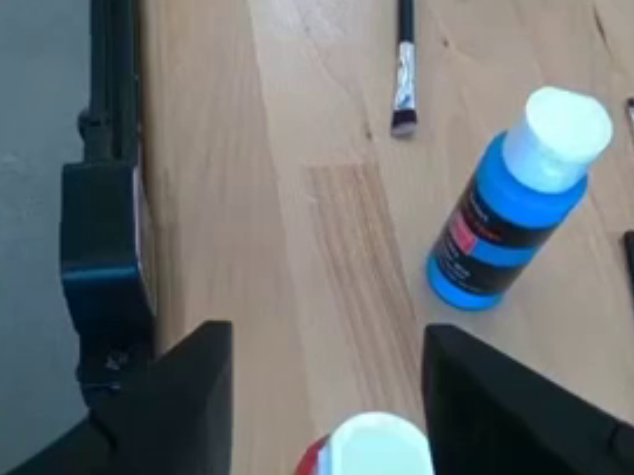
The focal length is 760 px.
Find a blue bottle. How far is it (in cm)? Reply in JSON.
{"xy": [527, 188], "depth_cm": 23.8}
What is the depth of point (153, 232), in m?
0.31
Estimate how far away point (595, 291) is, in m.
0.31
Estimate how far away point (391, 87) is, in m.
0.36
